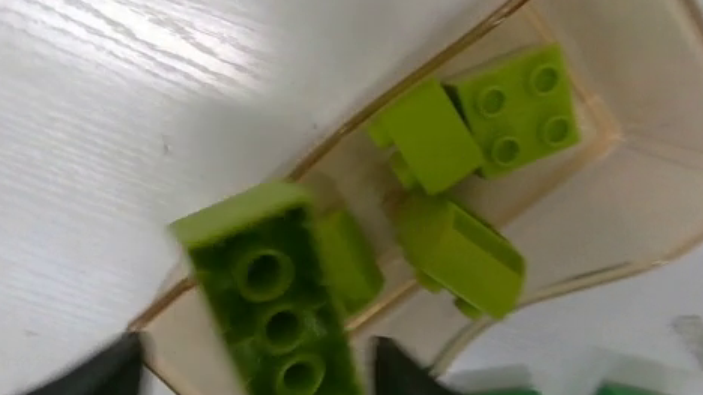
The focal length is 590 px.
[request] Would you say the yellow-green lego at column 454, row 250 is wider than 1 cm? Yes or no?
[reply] Yes
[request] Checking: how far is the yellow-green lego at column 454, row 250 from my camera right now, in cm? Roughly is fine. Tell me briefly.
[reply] The yellow-green lego at column 454, row 250 sits about 17 cm away.
